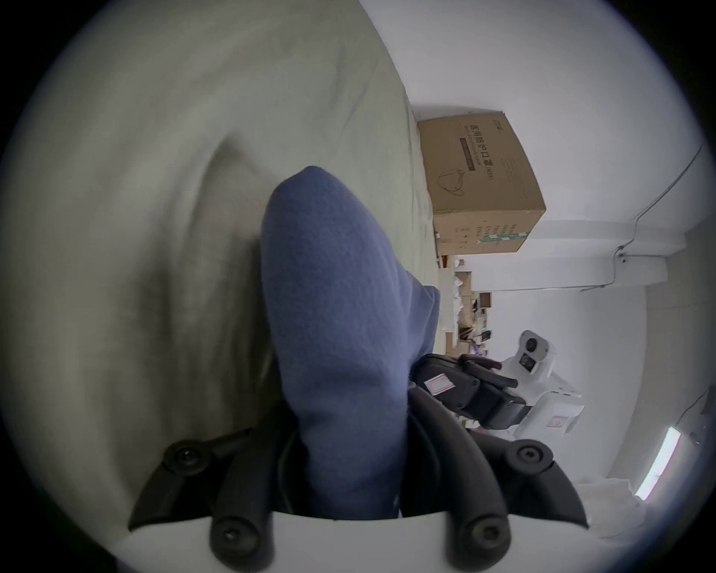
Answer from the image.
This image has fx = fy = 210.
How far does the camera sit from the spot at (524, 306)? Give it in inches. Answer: 98.8 inches
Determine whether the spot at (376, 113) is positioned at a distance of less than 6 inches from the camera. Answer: no
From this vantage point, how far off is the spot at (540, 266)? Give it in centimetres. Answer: 231.2 centimetres
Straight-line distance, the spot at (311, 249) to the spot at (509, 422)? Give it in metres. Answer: 0.209 metres
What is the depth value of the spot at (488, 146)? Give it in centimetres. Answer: 70.3 centimetres
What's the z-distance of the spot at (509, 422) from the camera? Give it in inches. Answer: 5.1 inches
